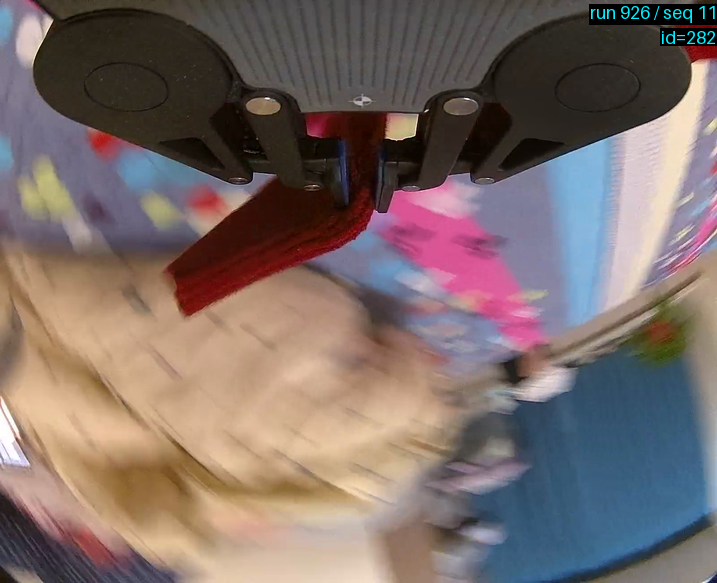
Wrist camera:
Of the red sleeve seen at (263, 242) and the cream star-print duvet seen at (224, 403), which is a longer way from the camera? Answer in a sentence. Of the red sleeve seen at (263, 242) and the cream star-print duvet seen at (224, 403), the one with the larger depth is the cream star-print duvet.
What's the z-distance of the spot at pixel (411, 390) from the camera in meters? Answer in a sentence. Seen from the camera, the spot at pixel (411, 390) lies at a depth of 0.444 m.
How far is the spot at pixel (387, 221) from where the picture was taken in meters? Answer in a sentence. The spot at pixel (387, 221) appears at a camera distance of 0.397 m.
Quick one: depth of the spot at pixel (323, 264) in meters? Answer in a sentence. The spot at pixel (323, 264) is at a depth of 0.452 m.
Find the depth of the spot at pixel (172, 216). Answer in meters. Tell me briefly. The spot at pixel (172, 216) sits 0.305 m from the camera.
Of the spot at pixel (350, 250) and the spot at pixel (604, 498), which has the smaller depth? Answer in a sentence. Depth-wise, of the spot at pixel (350, 250) and the spot at pixel (604, 498), the nearer is the spot at pixel (350, 250).
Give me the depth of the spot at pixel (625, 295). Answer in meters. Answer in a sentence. The z-distance from the camera to the spot at pixel (625, 295) is 0.937 m.
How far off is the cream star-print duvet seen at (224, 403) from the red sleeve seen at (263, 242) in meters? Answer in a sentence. In the real scene, the red sleeve seen at (263, 242) and the cream star-print duvet seen at (224, 403) are separated by 0.263 m, point to point.
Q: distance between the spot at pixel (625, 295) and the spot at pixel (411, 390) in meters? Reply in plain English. Straight-line distance, the spot at pixel (625, 295) to the spot at pixel (411, 390): 1.016 m.
